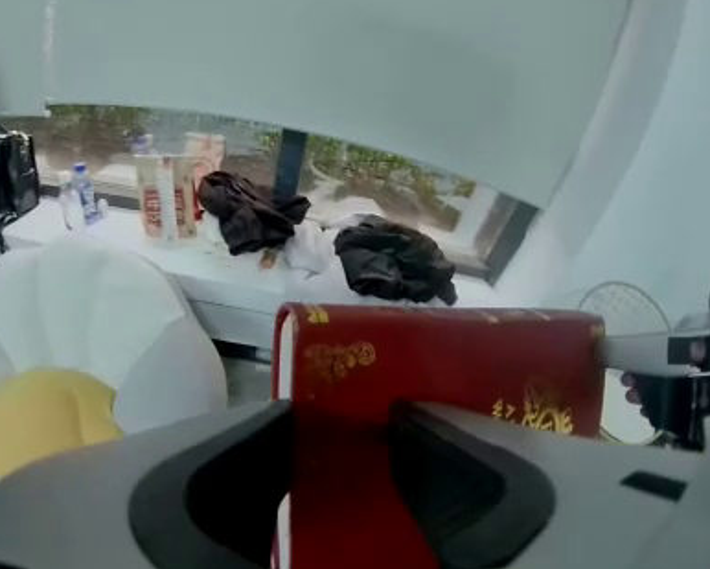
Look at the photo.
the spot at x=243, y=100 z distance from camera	606 mm
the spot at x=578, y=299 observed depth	908 mm
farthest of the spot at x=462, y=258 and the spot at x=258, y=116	The spot at x=462, y=258
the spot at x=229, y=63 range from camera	541 mm
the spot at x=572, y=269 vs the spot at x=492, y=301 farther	The spot at x=492, y=301
